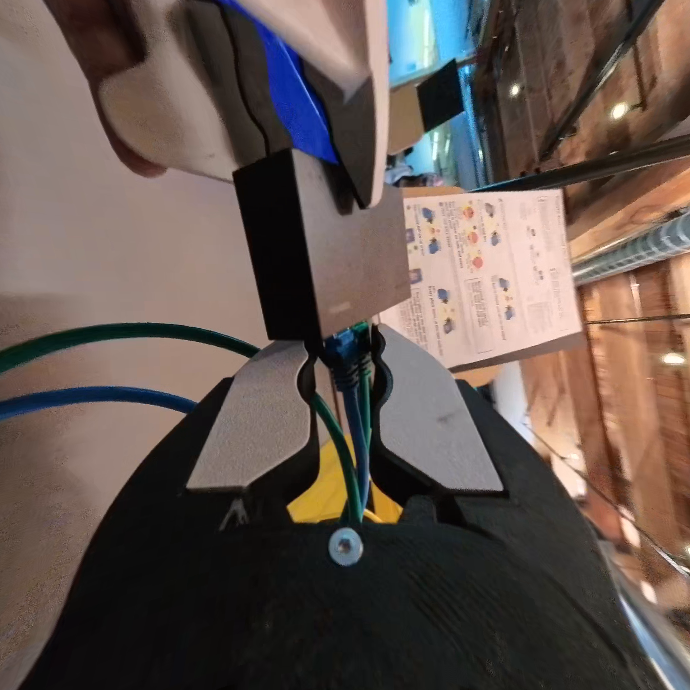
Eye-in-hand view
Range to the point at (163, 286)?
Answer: 20 cm
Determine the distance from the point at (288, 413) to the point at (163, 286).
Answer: 17 cm
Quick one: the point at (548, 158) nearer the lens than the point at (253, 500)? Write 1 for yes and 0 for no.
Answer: 0
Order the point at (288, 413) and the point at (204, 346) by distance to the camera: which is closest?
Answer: The point at (288, 413)
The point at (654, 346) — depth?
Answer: 340 cm
